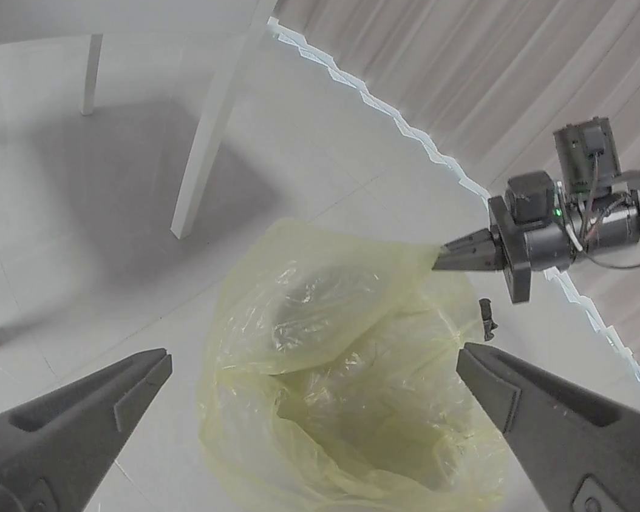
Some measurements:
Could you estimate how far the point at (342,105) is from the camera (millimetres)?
1171 mm
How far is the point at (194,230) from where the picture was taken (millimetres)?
523 mm
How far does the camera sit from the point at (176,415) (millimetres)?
363 mm
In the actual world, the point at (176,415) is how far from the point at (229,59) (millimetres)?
429 mm
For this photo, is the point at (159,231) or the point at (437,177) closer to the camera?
The point at (159,231)
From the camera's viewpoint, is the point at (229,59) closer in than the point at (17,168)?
Yes
